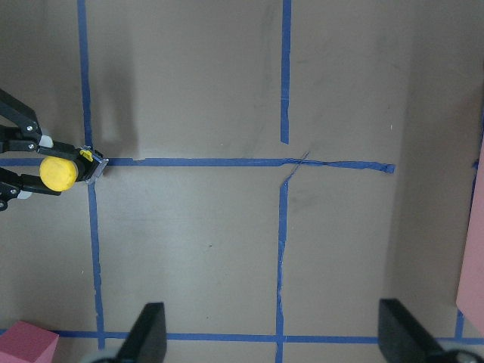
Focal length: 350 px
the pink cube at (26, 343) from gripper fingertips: 42.4 cm
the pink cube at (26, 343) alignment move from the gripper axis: left 28.8 cm, down 17.3 cm
